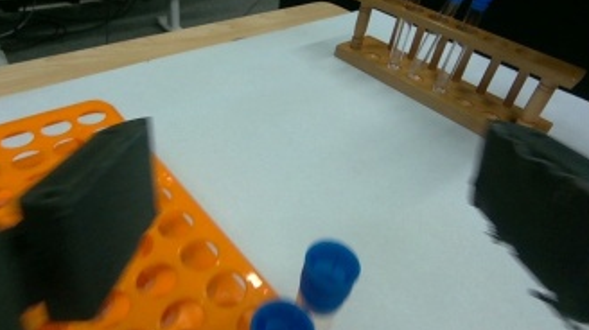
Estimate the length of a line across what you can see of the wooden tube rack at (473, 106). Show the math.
Actual size ≈ 21.5 cm
Opposite edges: (354, 32), (545, 106)
Size in the image = sqrt((545 - 354)^2 + (106 - 32)^2) = 205 px
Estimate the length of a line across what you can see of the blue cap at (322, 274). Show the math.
Actual size ≈ 1.4 cm
Opposite edges: (304, 265), (350, 288)
Size in the image = sqrt((350 - 304)^2 + (288 - 265)^2) = 51 px
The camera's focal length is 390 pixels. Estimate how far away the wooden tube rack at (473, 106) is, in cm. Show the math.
Distance from the camera = focal length * actual size / size in the image = 390 * 21.5 / 205 = 40.9 cm
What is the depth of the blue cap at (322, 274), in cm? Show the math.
Distance from the camera = focal length * actual size / size in the image = 390 * 1.4 / 51 = 10.7 cm
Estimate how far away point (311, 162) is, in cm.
32.5
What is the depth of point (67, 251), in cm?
6.2
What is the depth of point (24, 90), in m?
0.391
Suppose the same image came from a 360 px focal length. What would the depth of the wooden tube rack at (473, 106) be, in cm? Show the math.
Distance from the camera = focal length * actual size / size in the image = 360 * 21.5 / 205 = 37.8 cm
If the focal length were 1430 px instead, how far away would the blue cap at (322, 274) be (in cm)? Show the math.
Distance from the camera = focal length * actual size / size in the image = 1430 * 1.4 / 51 = 39.3 cm
